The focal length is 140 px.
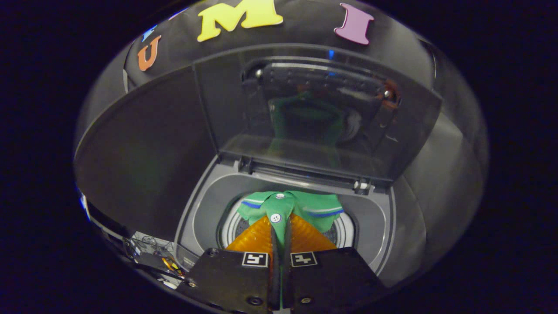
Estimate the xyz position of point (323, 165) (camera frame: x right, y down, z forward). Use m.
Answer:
(0.070, 0.012, 0.234)

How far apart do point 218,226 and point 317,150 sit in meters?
0.255

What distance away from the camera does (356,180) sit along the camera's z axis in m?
0.221

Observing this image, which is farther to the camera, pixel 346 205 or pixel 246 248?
pixel 346 205

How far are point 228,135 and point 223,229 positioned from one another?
217mm

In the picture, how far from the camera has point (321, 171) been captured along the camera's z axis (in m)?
0.235

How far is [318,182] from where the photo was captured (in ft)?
0.756

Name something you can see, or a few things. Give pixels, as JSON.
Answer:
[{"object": "green polo shirt", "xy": [297, 206]}, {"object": "drum", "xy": [233, 226]}, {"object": "plain dark panel", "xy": [143, 152]}]

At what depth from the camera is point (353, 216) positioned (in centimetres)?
22.2

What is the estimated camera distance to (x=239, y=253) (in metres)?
0.067

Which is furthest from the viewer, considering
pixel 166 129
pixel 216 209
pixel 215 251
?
pixel 216 209

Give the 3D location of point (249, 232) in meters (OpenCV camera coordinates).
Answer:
(-0.029, 0.073, 0.103)

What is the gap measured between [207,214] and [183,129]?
20.8cm

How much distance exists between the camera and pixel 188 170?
0.281m

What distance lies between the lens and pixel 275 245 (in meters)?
0.084

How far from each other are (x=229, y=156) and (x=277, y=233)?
0.217 meters

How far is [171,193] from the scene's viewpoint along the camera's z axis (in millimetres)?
223

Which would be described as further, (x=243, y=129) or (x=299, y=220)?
(x=243, y=129)
